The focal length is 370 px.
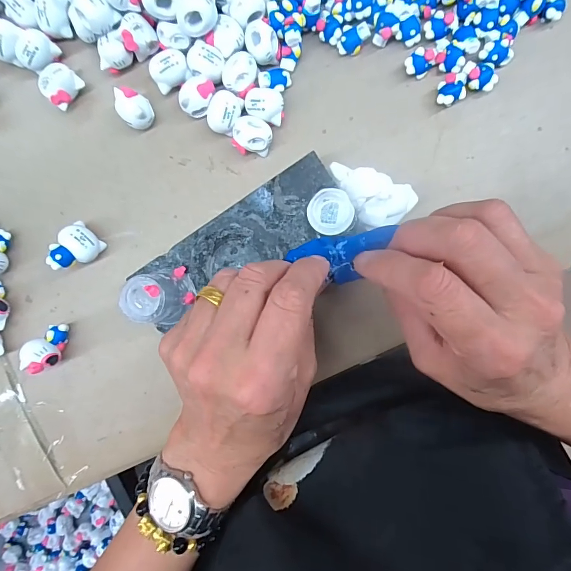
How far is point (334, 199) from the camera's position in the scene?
0.23 m

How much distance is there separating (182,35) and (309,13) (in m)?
0.09

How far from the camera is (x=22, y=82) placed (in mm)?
273

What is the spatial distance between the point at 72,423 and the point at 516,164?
1.160 feet

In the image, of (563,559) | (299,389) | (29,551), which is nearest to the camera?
(563,559)

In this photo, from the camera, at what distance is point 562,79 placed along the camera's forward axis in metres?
0.24

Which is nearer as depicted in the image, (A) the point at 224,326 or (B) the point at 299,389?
(A) the point at 224,326

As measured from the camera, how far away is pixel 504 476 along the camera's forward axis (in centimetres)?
16.1

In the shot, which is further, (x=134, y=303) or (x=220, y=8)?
(x=220, y=8)

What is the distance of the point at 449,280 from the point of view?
15.3 centimetres

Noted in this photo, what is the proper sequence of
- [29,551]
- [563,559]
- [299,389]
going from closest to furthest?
[563,559] → [299,389] → [29,551]

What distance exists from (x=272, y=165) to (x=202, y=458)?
0.19 m

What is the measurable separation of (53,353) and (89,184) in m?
0.12

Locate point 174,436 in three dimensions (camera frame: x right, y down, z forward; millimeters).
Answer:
(-65, 88, 218)

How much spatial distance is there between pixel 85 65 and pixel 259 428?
279 millimetres

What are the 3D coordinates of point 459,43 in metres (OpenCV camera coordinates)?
(0.110, -0.153, 0.237)

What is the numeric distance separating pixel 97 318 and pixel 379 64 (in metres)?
0.26

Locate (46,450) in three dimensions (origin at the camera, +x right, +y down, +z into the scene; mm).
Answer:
(-171, 118, 267)

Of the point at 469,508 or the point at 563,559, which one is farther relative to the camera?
the point at 469,508

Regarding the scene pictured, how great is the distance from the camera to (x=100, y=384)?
0.26 meters

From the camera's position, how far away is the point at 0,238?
0.26m

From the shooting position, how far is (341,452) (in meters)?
0.22

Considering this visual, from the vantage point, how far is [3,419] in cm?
26.5
